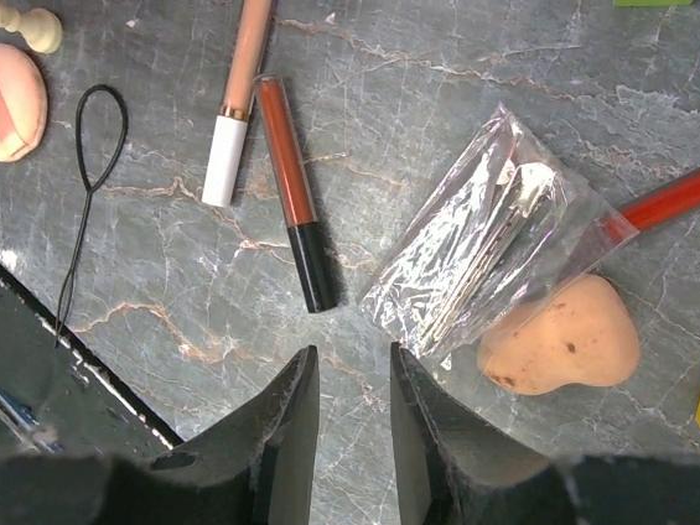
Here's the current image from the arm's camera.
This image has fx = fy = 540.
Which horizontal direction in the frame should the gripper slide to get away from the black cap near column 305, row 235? Right
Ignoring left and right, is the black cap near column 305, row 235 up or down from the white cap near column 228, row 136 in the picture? Down
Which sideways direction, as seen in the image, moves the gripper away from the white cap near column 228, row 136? Right
